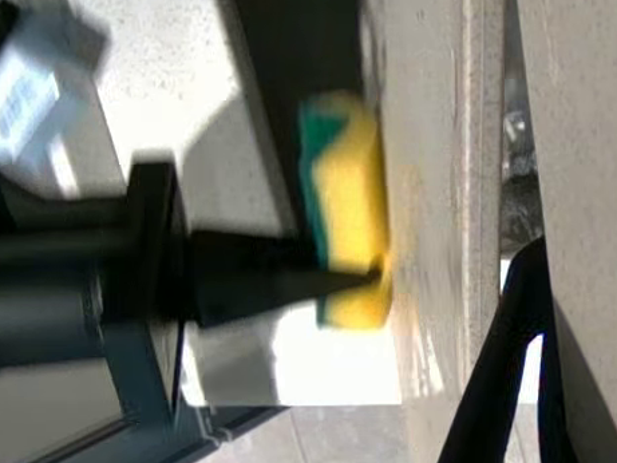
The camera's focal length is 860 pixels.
<question>please estimate depth for the spot at 58,315
Tell me briefly.</question>
<answer>Looks like 15.2in.</answer>
<question>How far off is the spot at 143,150 from the spot at 236,79? Tell me briefly.</question>
<answer>5.0in or so.</answer>
<question>Depth of the spot at 74,217 from the viewer? Tell me briefly.</question>
<answer>Close to 16.0in.</answer>
